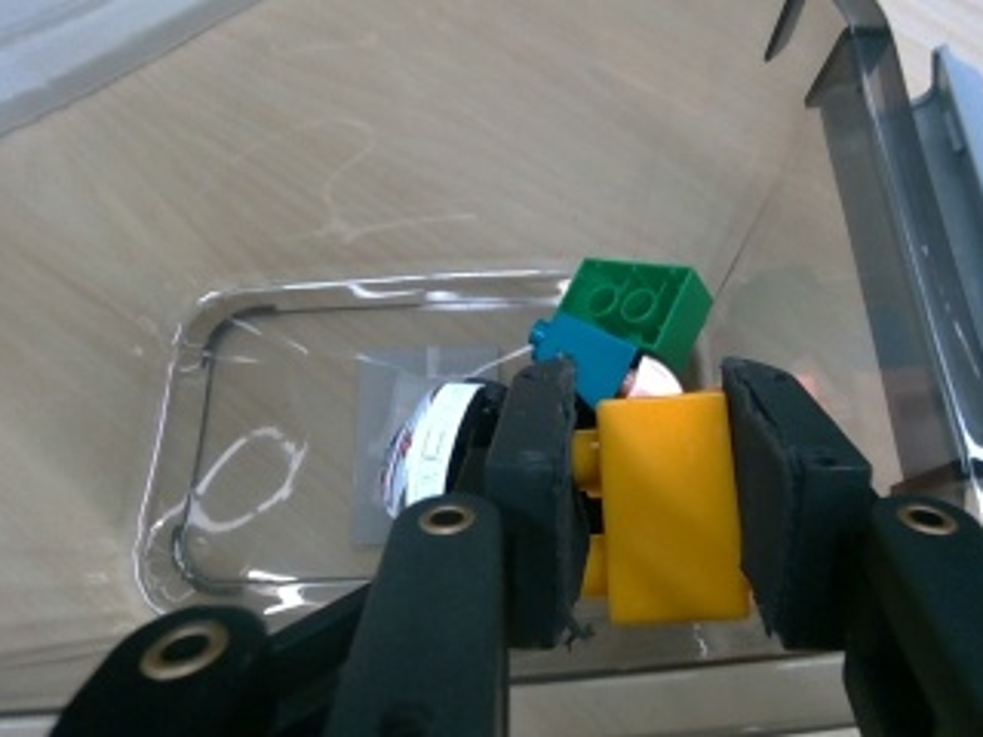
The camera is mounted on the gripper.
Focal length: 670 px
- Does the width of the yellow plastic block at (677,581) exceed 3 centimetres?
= no
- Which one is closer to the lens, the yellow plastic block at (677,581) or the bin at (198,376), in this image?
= yellow plastic block
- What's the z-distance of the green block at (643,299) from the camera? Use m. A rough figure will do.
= 0.23
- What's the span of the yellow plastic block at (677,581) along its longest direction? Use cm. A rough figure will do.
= 3
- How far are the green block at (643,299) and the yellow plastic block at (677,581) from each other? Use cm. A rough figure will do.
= 15
